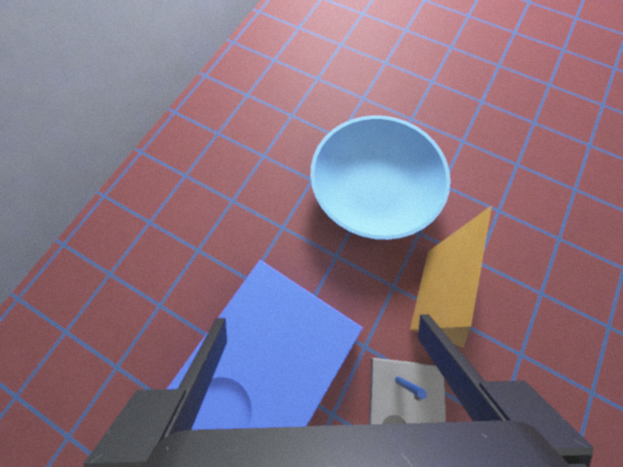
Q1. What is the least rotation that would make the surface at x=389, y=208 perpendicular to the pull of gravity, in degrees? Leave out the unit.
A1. 1

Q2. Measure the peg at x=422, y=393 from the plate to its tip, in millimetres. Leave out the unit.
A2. 50

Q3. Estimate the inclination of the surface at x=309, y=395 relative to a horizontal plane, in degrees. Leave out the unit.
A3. 0

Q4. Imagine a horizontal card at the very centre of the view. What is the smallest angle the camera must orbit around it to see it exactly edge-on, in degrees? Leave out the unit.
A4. 72

